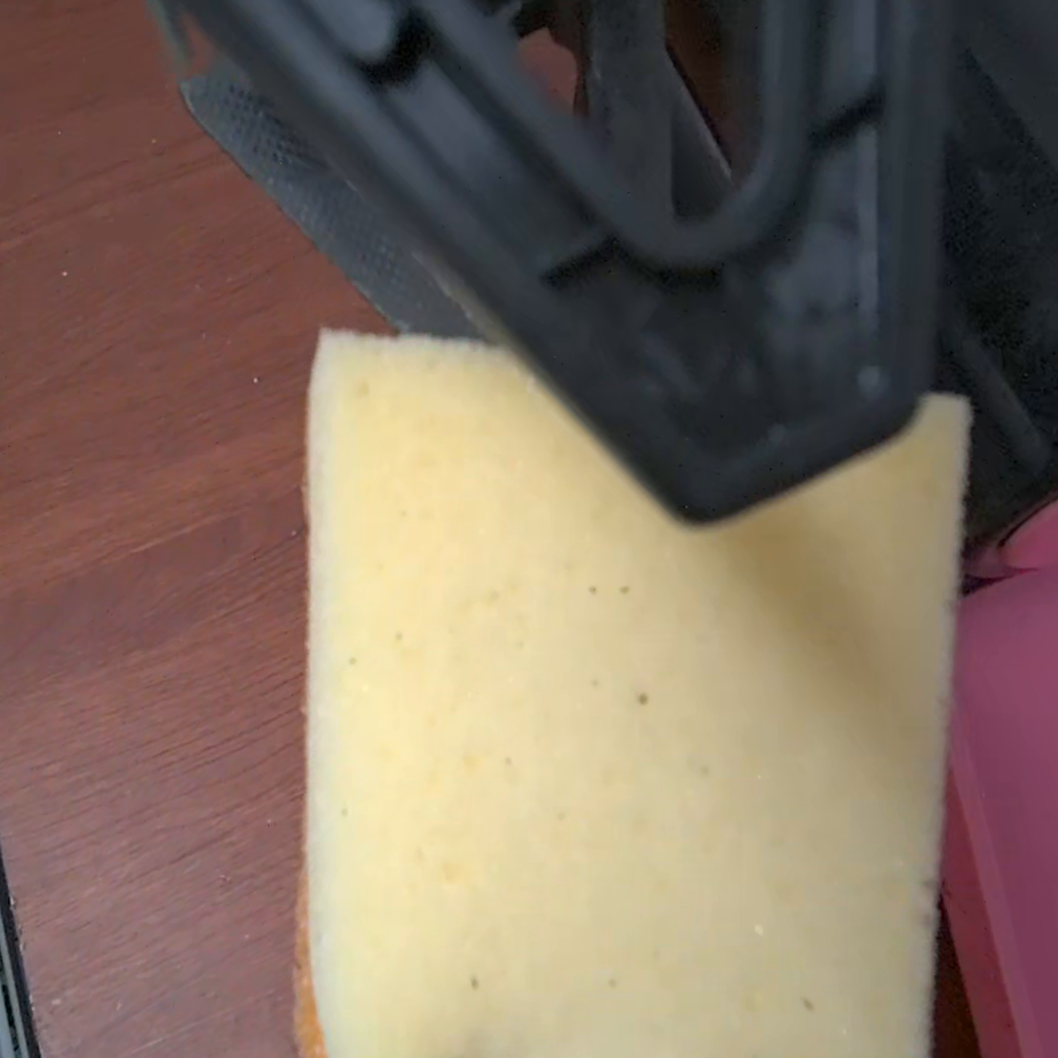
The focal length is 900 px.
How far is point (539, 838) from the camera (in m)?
0.085
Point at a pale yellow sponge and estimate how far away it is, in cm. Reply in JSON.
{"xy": [629, 718], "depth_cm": 8.4}
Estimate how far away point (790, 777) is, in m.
0.084
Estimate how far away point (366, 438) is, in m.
0.086
